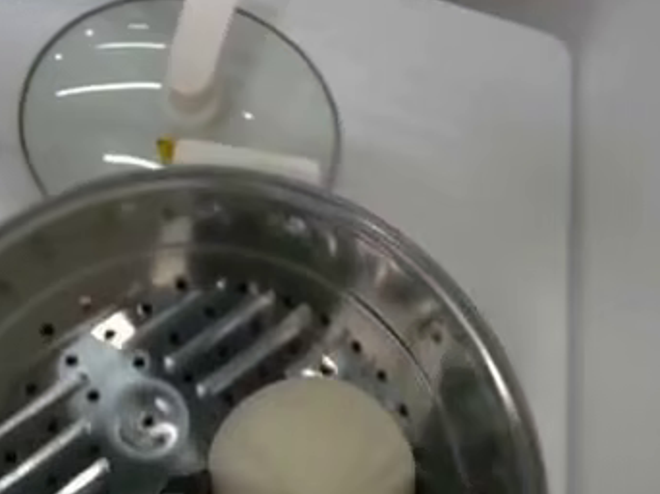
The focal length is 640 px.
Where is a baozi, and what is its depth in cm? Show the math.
Position in the image: (305, 462)
Endpoints: (209, 461), (413, 461)
Size in pixels = 413 - 209 = 204 px
Real size ~ 7.4 cm
Distance = focal length * real size / size in pixels = 640 * 7.4 / 204 = 23.2 cm
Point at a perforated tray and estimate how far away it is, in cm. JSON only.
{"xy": [27, 489], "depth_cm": 31.3}
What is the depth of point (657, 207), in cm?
50.5
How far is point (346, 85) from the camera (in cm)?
63.6
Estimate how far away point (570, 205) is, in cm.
63.1
